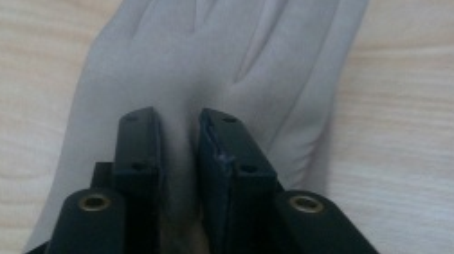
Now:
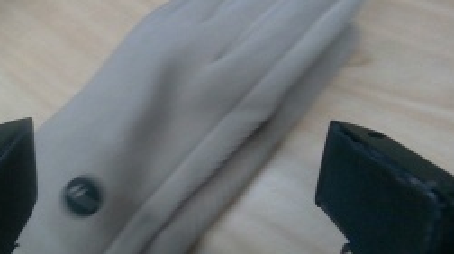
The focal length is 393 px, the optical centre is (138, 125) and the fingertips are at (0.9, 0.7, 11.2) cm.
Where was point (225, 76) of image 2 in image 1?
[263, 97]
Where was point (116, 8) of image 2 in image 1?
[26, 57]
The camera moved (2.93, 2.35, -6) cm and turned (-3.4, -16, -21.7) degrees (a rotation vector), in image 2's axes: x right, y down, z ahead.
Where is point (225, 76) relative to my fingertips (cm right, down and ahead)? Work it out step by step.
In image 1: (263, 97)
Lens distortion: small
Corrected for the turn = (263, 97) rotated by (3.4, 16, 21.7) degrees = (404, 146)
Disparity in x = 404 − 225 = 179 px
Pixels from centre = 404 − 138 = 266 px
Depth = (focal length × move right − pixels from centre × move ahead) / disparity = (393 × 2.93 − 266 × (-6)) / 179 = (1151.49 − (-1596)) / 179 = 2747.49 / 179 = 15.3 cm
Right of the camera = (x − centre x) × depth / focal length = (225 − 138) × 15.3 / 393 = 3.4 cm
Down from the camera = (y − centre y) × depth / focal length = (76 − 125) × 15.3 / 393 = -1.9 cm
From the fingertips = (right, down, depth) − fingertips = (3.4, -1.9, 15.3) − (0.9, 0.7, 11.2) = (2.5, -2.6, 4.1) cm
Between the fingers? no
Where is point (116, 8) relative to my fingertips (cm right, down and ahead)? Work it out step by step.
In image 1: (26, 57)
Lens distortion: small
Corrected for the turn = (26, 57) rotated by (3.4, 16, 21.7) degrees = (172, 20)
Disparity in x = 172 − 116 = 56 px
Pixels from centre = 172 − 138 = 34 px
Depth = (focal length × move right − pixels from centre × move ahead) / disparity = (393 × 2.93 − 34 × (-6)) / 56 = (1151.49 − (-204)) / 56 = 1355.49 / 56 = 24.2 cm
Right of the camera = (x − centre x) × depth / focal length = (116 − 138) × 24.2 / 393 = -1.4 cm
Down from the camera = (y − centre y) × depth / focal length = (8 − 125) × 24.2 / 393 = -7.2 cm
From the fingertips = (right, down, depth) − fingertips = (-1.4, -7.2, 24.2) − (0.9, 0.7, 11.2) = (-2.3, -7.9, 13.0) cm
Between the fingers? no
